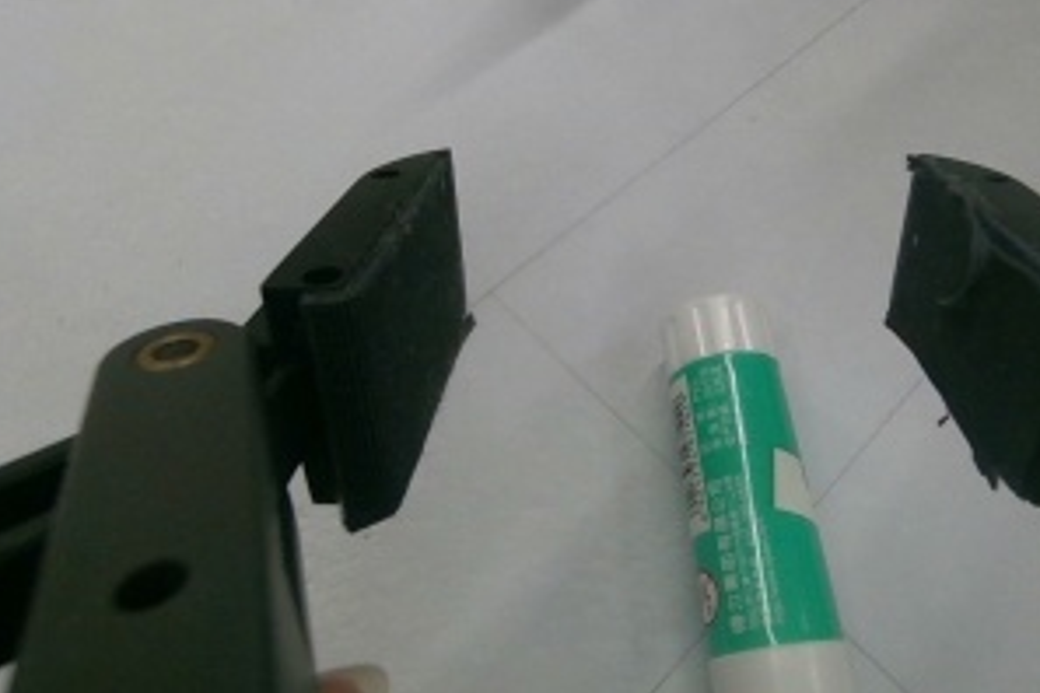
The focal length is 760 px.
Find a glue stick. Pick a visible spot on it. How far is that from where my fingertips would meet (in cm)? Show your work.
Where the fingertips would meet: at (663, 247), depth ≈ 10.8 cm
Glue stick: at (775, 649), depth ≈ 13.1 cm
Ahead = object depth - fingertip depth = 13.1 - 10.8 = 2.3 cm
Right of the fingertips ≈ 2.0 cm
Down from the fingertips ≈ 6.9 cm
Distance = √(ahead² + right² + down²) = √(2.3² + 2.0² + 6.9²) = 7.5 cm
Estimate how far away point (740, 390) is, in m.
0.155
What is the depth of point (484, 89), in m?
0.232
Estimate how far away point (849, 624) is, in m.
0.155
